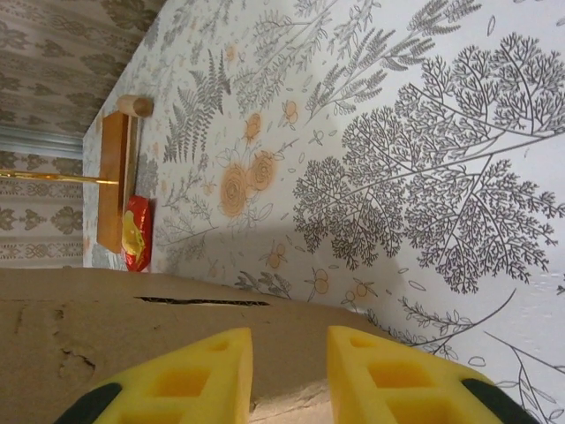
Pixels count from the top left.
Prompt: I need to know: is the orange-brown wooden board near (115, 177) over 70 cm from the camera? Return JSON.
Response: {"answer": false}

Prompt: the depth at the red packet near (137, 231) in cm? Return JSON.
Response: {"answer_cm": 44.0}

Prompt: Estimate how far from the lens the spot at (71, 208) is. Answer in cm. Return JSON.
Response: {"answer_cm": 82.6}

